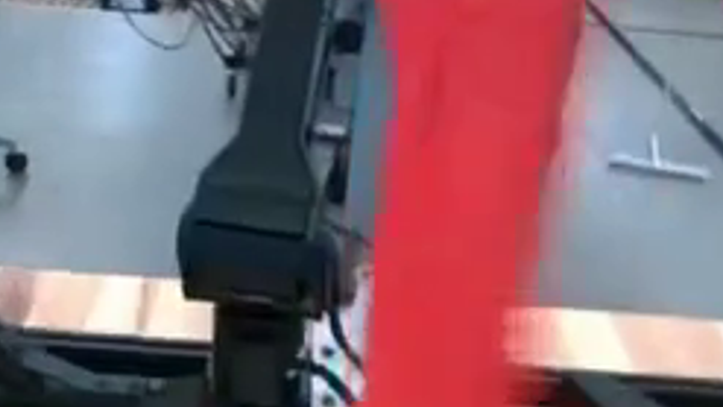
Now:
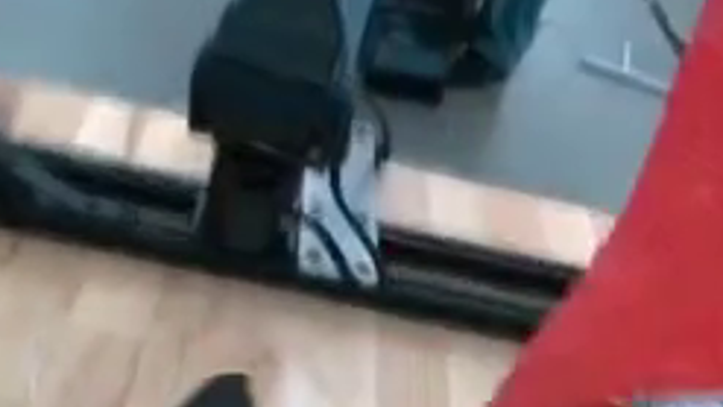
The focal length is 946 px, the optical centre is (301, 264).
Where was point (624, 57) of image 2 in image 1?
[653, 150]
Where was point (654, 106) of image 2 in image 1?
[692, 192]
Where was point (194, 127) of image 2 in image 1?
[188, 291]
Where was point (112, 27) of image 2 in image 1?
[146, 203]
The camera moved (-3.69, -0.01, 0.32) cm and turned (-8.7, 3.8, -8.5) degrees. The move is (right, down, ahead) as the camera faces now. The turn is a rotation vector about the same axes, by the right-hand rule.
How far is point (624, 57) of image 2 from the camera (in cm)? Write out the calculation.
Match in image 1: (653, 150)
Lens distortion: small
Corrected for the turn = (653, 150) rotated by (8.7, -3.8, 8.5) degrees = (615, 55)
Parallax in x = 615 − 624 = -9 px, too small to triangulate
Estimated depth ≈ 340.3 cm
